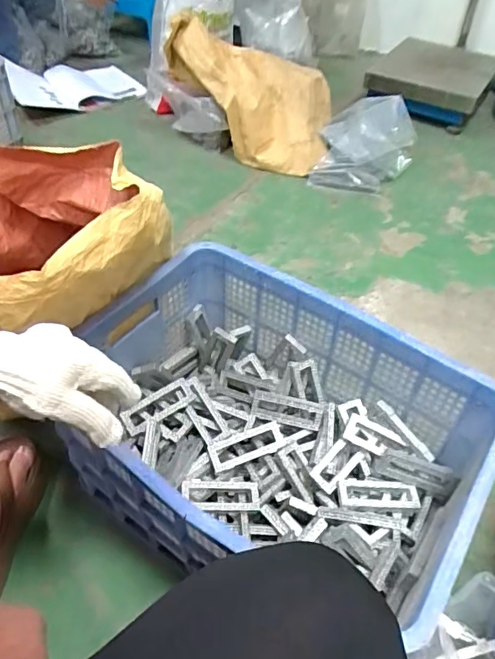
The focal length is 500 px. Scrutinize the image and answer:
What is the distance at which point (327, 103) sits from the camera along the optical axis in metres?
1.704

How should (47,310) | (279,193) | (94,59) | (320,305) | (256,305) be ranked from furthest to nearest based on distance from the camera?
(94,59) > (279,193) > (256,305) > (320,305) > (47,310)

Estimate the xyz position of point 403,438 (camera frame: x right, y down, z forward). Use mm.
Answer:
(232, 162, 742)

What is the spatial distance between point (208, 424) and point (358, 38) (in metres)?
2.302

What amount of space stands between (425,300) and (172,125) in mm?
976

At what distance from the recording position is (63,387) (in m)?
0.428

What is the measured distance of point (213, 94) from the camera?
1.430 meters

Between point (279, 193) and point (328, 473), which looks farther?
point (279, 193)

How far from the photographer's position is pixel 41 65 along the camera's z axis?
1.725 metres

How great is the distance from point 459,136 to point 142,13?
119.9 centimetres

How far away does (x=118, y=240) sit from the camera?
0.547 metres

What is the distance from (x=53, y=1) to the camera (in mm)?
1691

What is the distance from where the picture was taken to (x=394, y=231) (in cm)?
133.0

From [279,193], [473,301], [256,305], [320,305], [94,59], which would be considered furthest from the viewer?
[94,59]

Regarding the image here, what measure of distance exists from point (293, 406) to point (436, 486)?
24.1cm

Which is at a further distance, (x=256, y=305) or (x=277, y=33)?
(x=277, y=33)

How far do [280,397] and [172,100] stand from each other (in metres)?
1.100

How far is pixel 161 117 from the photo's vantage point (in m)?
1.671

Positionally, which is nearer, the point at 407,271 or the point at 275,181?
the point at 407,271

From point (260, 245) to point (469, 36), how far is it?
169.7 centimetres

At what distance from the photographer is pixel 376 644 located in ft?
0.926

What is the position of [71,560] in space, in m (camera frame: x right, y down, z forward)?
(-0.255, 0.335, 0.737)

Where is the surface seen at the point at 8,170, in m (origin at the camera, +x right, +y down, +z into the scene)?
(-0.305, -0.203, 0.650)
